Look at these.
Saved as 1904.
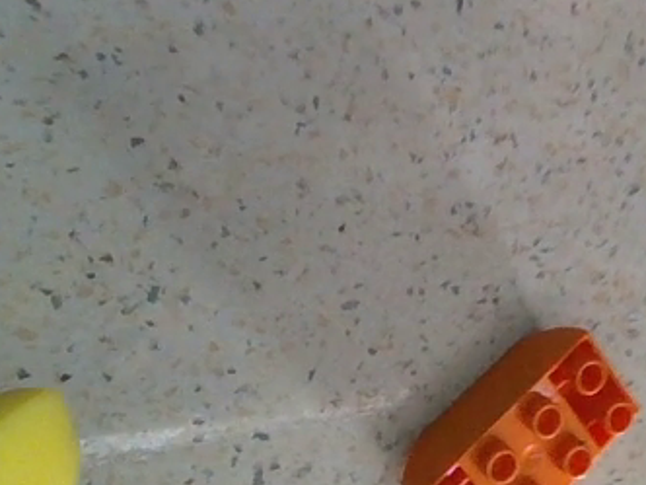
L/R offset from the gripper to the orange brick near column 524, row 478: Right by 2 centimetres.
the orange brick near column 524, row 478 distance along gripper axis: 7 centimetres.
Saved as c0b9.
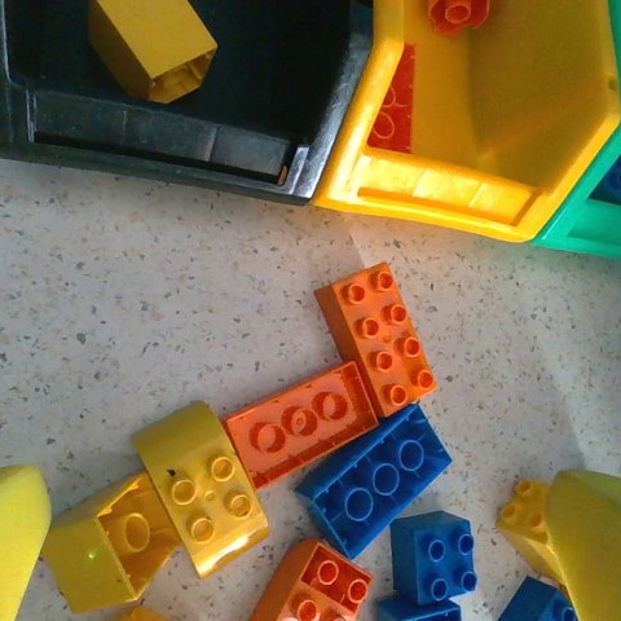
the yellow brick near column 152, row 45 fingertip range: 17 centimetres.
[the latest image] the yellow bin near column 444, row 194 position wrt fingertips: Right by 6 centimetres / up by 2 centimetres / forward by 15 centimetres.
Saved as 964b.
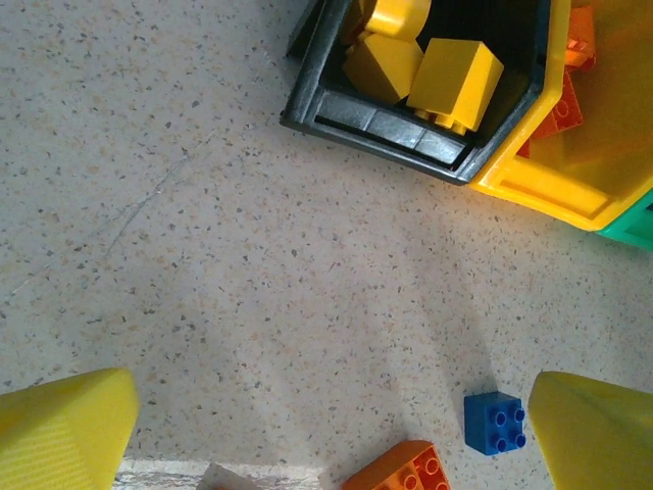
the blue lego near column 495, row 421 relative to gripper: Right by 10 centimetres / down by 14 centimetres / forward by 11 centimetres.
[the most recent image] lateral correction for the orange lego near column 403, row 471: Right by 4 centimetres.
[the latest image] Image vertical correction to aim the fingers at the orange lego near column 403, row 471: Down.
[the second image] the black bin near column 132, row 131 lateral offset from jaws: Left by 6 centimetres.
